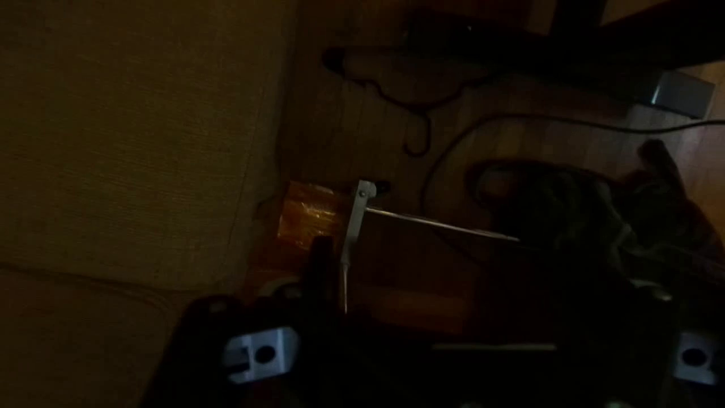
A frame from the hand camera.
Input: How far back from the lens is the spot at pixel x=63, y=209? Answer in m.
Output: 0.427 m
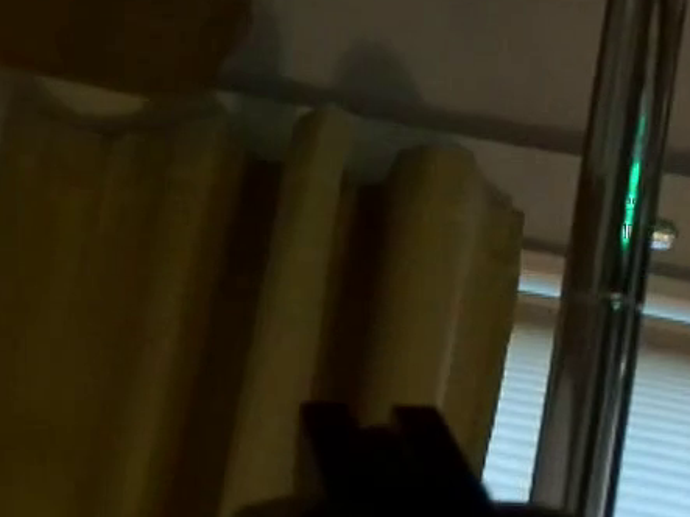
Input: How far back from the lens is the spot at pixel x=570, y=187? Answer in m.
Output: 1.384 m
